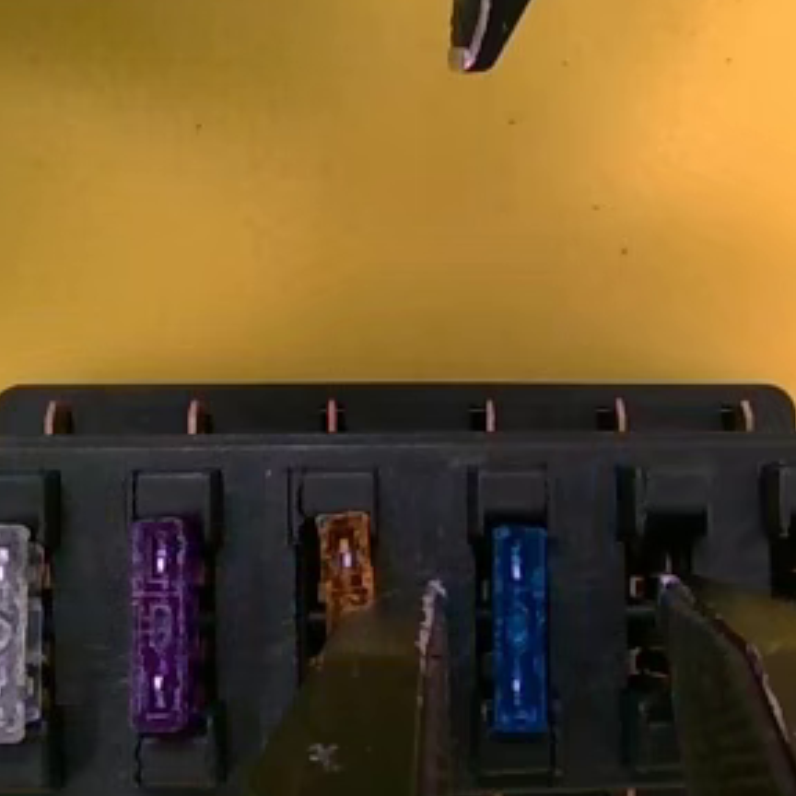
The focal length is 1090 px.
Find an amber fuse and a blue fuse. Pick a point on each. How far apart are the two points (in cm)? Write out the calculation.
Amber fuse: at (341, 562), depth ≈ 11.0 cm
Blue fuse: at (518, 628), depth ≈ 11.1 cm
Gap across the image ≈ 1.9 cm
Depth gap = 11.1 - 11.0 = 0.1 cm
Straight-line distance = √(gap across the image² + depth gap²) = √(1.9² + 0.1²) = 1.9 cm
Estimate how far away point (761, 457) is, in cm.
11.5
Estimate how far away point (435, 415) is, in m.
0.124
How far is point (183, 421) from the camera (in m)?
0.120
